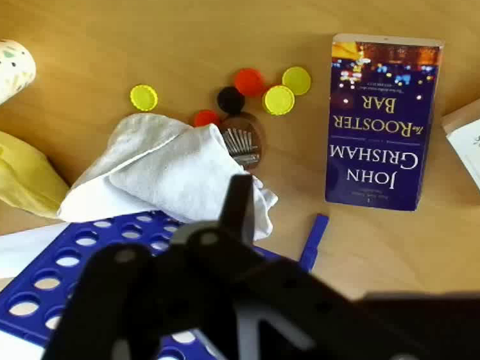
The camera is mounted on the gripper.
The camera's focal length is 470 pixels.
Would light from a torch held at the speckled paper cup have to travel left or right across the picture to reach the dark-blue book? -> right
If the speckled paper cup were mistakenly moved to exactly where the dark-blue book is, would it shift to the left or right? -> right
